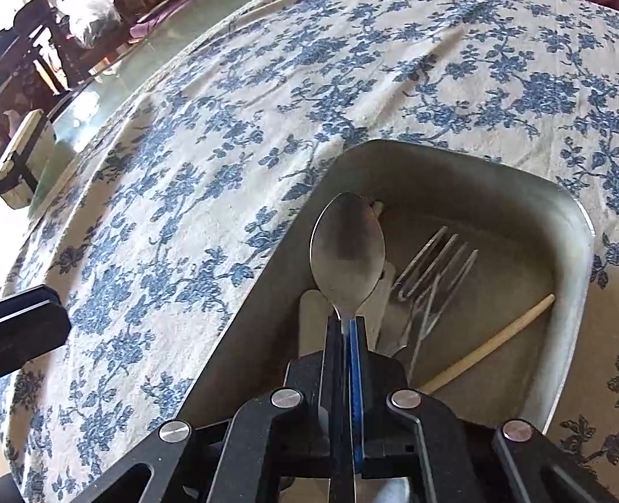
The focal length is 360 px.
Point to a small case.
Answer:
[23, 158]

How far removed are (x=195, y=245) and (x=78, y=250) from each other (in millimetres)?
147

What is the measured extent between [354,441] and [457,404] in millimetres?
92

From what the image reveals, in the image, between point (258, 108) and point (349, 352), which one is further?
point (258, 108)

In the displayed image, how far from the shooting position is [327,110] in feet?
0.895

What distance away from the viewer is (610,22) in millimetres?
246

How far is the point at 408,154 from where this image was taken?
0.523 ft

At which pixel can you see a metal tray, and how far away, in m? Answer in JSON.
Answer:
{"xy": [581, 250], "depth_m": 0.115}

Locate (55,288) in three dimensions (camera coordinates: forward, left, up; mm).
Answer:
(267, 236, -35)

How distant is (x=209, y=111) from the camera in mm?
328

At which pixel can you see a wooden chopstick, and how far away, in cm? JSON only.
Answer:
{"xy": [491, 343], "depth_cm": 14.5}

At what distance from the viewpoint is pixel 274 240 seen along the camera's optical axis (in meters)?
0.221

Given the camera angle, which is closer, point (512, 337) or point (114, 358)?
point (512, 337)

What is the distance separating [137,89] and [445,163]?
46.2cm

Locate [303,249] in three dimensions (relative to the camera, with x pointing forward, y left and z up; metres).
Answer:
(0.165, 0.003, 0.001)

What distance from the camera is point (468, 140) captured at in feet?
0.706

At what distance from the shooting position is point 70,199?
34.1cm

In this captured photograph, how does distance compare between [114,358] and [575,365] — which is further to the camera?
[114,358]

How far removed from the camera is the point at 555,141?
19.3 centimetres

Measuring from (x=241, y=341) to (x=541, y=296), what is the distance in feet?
0.473
